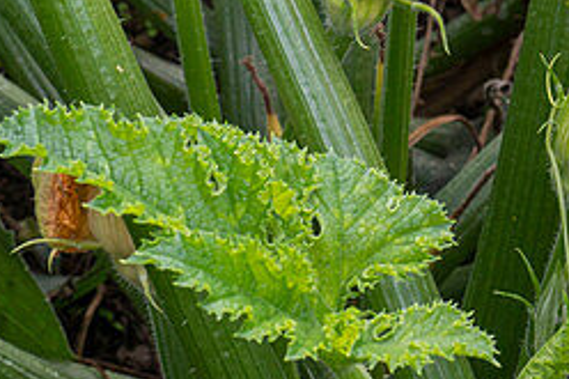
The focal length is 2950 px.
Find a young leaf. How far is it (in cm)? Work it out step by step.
Location: (260, 228)
Endpoints: (14, 115), (489, 343)
Apparent size = sqrt((489 - 14)**2 + (343 - 115)**2) = 527 px
Real size ~ 12.4 cm
Depth = focal length * real size / apparent size = 2950 * 12.4 / 527 = 69.4 cm
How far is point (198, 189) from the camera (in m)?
0.698
